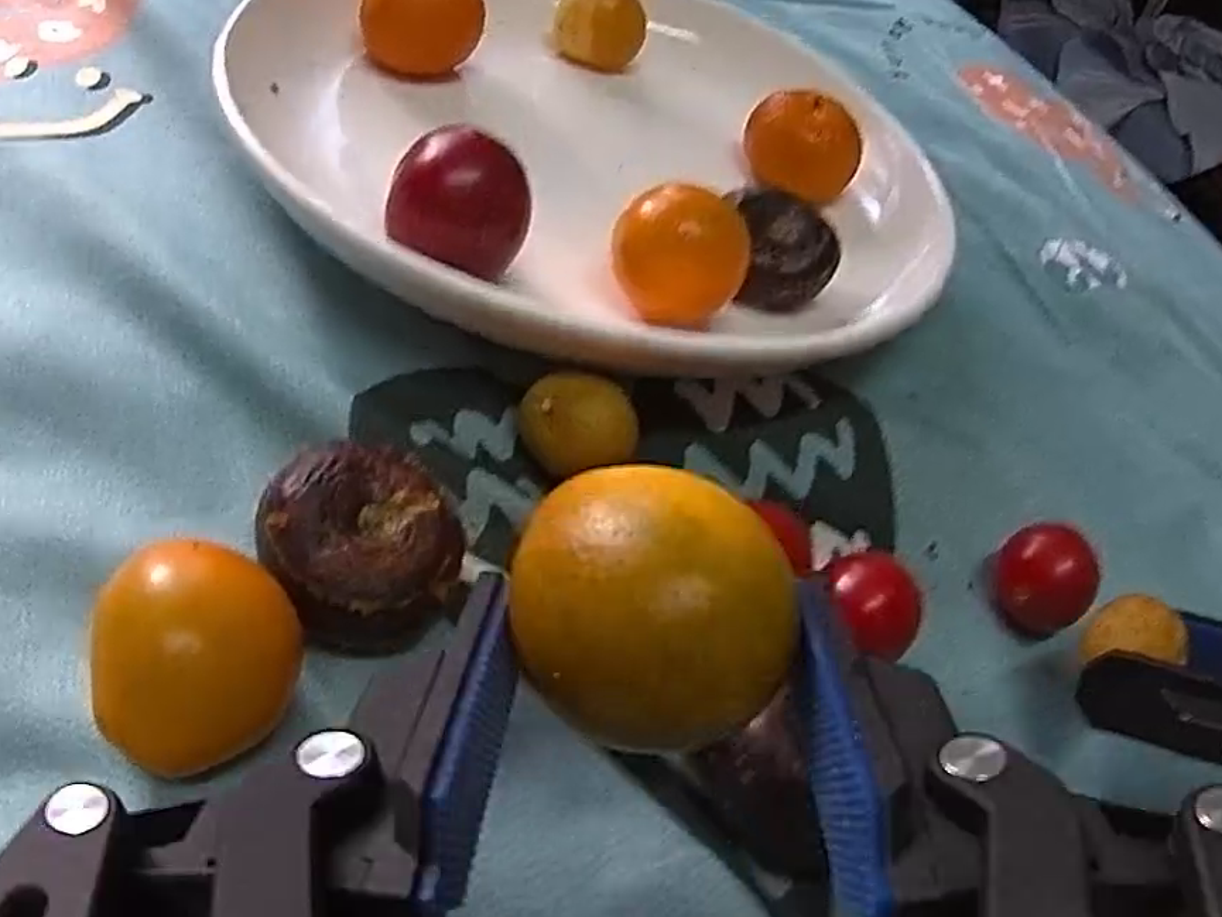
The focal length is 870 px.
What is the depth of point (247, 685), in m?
0.12
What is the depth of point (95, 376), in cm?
17.4
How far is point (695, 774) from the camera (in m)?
0.16
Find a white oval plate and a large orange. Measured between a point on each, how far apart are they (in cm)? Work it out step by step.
White oval plate: at (322, 122), depth ≈ 26.4 cm
Large orange: at (651, 599), depth ≈ 10.3 cm
Offset in the image plane ≈ 15.3 cm
Depth offset = 26.4 − 10.3 = 16.1 cm
Distance = √(offset in the image plane² + depth offset²) = √(15.3² + 16.1²) = 22.2 cm
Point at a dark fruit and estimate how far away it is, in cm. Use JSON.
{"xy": [793, 249], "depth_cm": 25.7}
